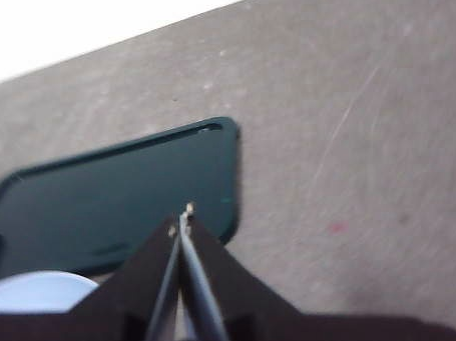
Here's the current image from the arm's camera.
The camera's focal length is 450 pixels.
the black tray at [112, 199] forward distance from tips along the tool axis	233 mm.
